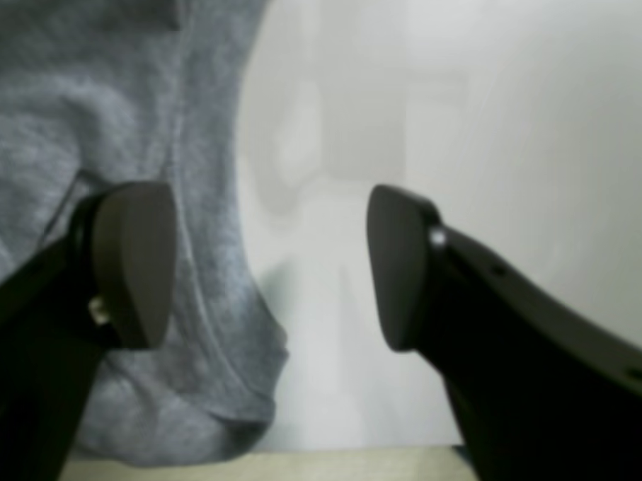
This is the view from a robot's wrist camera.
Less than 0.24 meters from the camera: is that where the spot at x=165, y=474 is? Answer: yes
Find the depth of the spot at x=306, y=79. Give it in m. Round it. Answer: 0.15
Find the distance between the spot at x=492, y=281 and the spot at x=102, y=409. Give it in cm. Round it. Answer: 16
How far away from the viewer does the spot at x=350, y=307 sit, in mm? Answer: 166
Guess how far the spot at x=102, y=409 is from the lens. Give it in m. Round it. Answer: 0.15
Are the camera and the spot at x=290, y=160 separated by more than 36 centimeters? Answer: no
